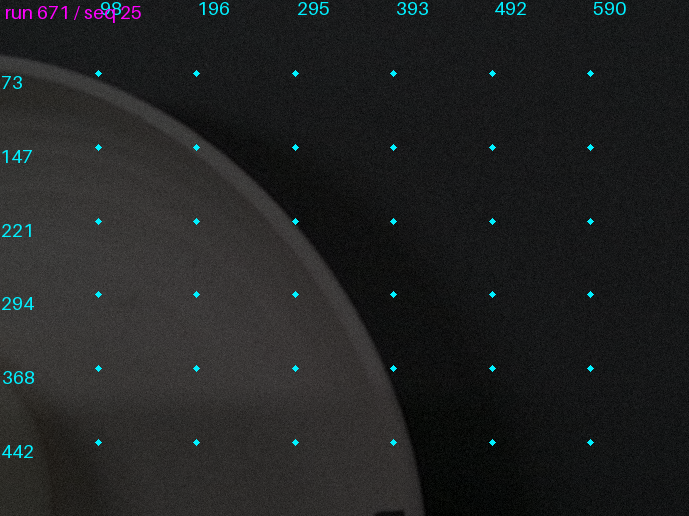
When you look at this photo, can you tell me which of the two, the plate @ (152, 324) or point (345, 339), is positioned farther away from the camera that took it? The plate @ (152, 324).
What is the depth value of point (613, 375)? 15.8 centimetres.
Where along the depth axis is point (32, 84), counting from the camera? 15.7 centimetres.
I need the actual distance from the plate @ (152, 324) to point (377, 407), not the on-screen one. 5.4 centimetres.
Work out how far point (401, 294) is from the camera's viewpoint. 17.0 centimetres.
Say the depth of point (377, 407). 14.7 centimetres.
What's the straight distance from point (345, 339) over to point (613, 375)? 5.4 centimetres.
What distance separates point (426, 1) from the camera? 16.2 centimetres.
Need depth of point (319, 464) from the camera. 16.4 centimetres.
